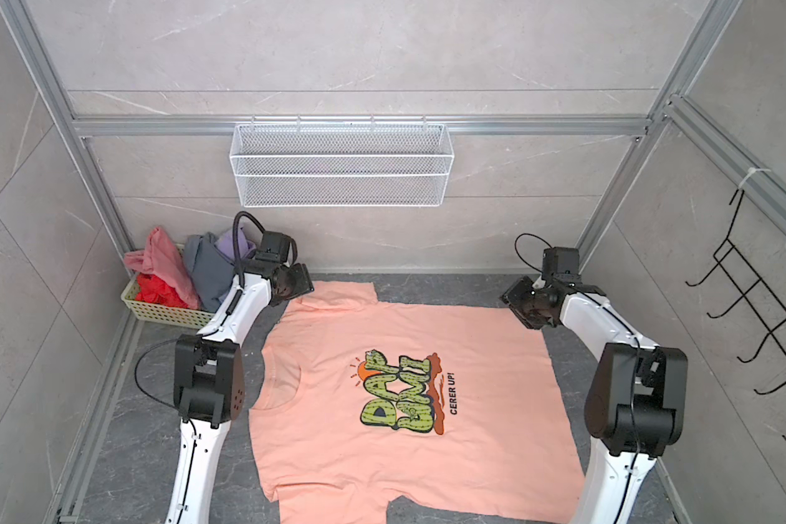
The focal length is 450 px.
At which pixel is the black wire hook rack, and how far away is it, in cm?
(730, 268), 78.3 cm
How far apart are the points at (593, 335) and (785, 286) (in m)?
0.32
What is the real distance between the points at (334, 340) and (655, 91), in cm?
83.7
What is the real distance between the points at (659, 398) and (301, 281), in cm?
66.4
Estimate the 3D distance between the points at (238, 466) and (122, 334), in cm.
50.8
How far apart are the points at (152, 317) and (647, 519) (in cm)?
111.4
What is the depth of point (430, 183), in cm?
100.7
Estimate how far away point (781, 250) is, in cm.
70.0
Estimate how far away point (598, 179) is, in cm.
104.7
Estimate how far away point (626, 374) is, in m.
0.56
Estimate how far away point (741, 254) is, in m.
0.75
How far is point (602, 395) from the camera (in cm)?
58.1
